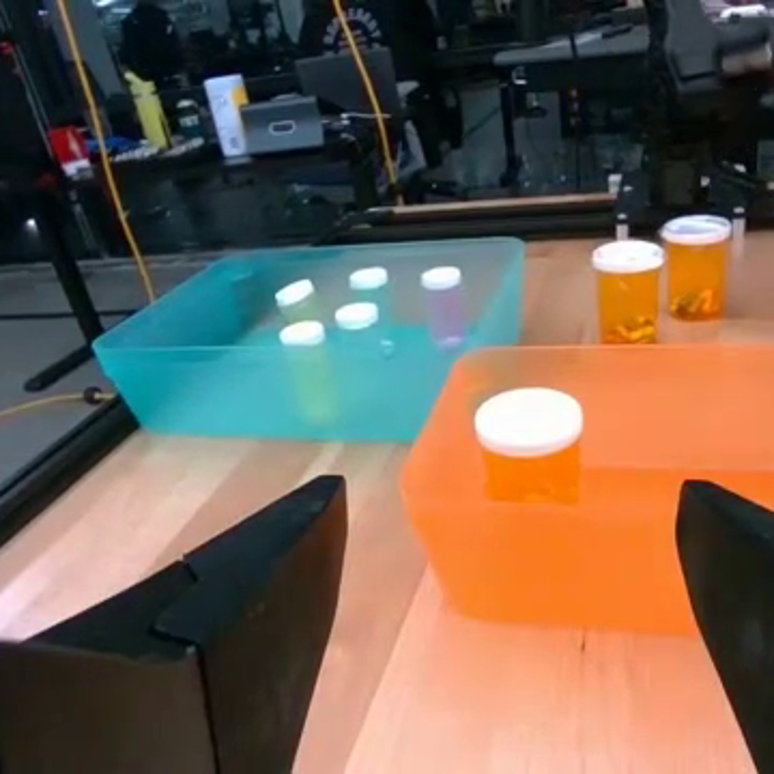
Measured at the fingertips, my distance to the white cap seen at (x=525, y=418) is 191 mm.
I need to move sideways to line up with the teal bin seen at (x=201, y=366), and the move is 165 mm to the left.
Measured sideways from the fingers, the position of the orange bin seen at (x=760, y=418) is 139 mm to the right.
